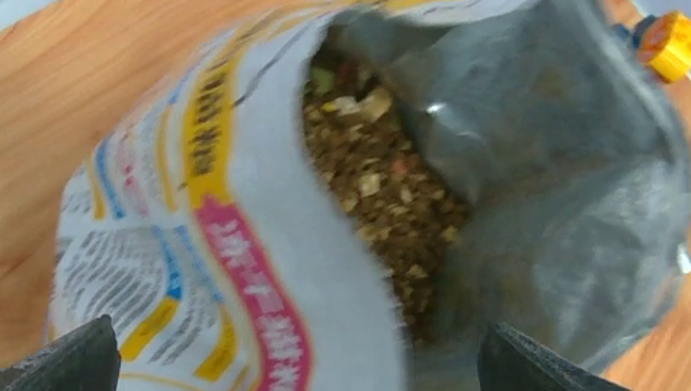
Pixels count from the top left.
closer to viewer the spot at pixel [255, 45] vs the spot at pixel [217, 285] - The spot at pixel [255, 45]
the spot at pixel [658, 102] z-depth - 25.0 cm
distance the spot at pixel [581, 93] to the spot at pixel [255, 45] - 14.7 cm
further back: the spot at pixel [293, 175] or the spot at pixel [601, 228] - The spot at pixel [601, 228]
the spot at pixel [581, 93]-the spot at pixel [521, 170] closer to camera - The spot at pixel [581, 93]
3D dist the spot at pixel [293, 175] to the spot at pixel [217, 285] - 7.7 cm
